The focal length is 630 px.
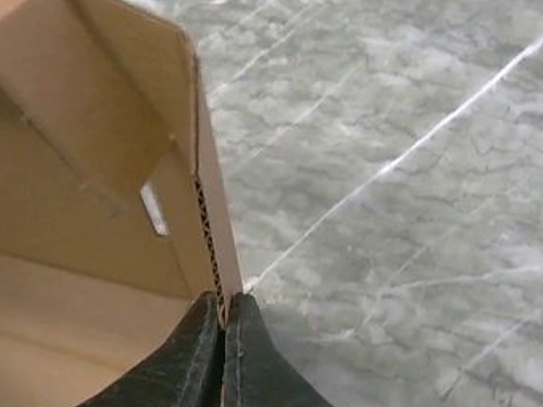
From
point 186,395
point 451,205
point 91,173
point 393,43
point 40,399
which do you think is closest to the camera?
point 186,395

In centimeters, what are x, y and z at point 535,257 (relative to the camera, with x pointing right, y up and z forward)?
(9.6, -2.0, 23.0)

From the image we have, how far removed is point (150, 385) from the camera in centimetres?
8.8

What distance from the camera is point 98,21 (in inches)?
4.73

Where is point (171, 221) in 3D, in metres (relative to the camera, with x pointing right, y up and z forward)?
(-0.028, -0.005, 0.175)

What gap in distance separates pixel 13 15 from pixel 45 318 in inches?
5.63

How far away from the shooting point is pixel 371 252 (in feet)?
0.78

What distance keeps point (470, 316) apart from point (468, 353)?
1.3cm

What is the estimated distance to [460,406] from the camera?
214mm

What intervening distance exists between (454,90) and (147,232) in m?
0.14

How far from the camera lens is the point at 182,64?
0.12m

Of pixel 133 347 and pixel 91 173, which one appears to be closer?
pixel 91 173

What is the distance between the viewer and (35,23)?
0.11m

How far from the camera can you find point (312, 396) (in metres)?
0.09

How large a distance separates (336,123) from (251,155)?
3.7cm

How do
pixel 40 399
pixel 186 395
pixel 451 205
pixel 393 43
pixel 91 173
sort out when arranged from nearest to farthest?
1. pixel 186 395
2. pixel 91 173
3. pixel 40 399
4. pixel 451 205
5. pixel 393 43

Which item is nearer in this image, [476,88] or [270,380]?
[270,380]

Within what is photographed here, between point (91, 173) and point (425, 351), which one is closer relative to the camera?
point (91, 173)

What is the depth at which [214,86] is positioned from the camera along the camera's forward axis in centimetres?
27.0

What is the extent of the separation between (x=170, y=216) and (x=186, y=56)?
6.3 cm

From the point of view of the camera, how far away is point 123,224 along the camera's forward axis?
183 mm

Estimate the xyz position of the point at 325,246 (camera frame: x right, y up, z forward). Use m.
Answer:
(0.020, -0.016, 0.240)

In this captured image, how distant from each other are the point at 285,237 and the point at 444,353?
7.2 cm
